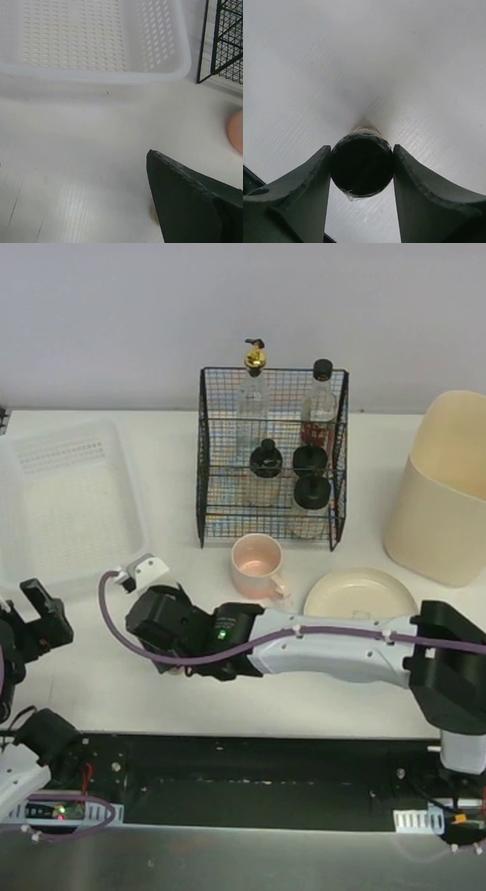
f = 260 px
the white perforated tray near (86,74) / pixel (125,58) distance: 16.6 cm
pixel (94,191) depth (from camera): 36.3 cm
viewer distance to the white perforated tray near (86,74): 29.6 cm
